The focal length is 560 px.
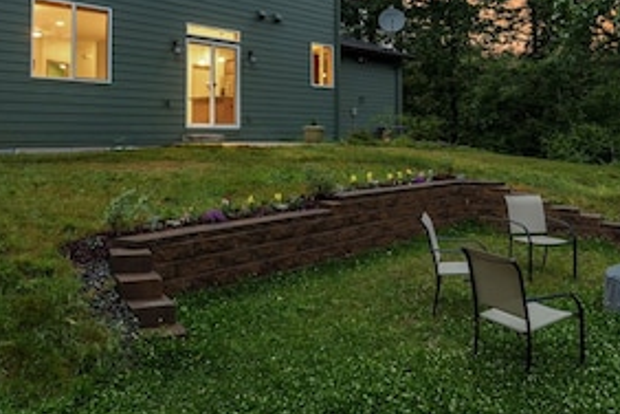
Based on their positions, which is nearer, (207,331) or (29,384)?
(29,384)

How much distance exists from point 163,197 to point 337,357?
325 centimetres

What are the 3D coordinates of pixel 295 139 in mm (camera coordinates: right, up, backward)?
(-336, 1801, -14153)

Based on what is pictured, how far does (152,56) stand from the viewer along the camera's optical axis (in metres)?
11.3

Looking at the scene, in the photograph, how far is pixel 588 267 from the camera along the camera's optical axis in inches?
240

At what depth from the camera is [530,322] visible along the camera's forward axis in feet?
11.6

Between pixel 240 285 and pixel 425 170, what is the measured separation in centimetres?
462

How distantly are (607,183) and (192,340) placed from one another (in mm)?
8491

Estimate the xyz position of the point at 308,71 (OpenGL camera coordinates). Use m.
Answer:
(-0.01, 3.58, -14.15)

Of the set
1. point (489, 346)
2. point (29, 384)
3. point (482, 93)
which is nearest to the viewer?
point (29, 384)

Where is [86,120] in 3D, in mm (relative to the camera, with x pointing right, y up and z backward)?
(-4159, 1711, -10593)

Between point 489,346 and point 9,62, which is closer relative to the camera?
point 489,346

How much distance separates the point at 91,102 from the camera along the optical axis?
10607 mm

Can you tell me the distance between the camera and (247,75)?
12.9 metres

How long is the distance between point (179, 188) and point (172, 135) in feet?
17.3

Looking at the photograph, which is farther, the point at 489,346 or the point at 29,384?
the point at 489,346

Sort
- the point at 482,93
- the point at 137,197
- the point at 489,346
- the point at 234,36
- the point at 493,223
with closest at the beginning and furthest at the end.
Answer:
1. the point at 489,346
2. the point at 137,197
3. the point at 493,223
4. the point at 234,36
5. the point at 482,93

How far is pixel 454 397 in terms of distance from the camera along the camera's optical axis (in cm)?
332

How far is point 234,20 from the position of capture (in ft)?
40.9

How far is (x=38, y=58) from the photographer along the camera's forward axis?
32.8 ft

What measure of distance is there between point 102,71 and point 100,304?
789 centimetres

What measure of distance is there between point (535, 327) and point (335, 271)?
253 centimetres

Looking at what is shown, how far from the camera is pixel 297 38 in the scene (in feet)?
45.3
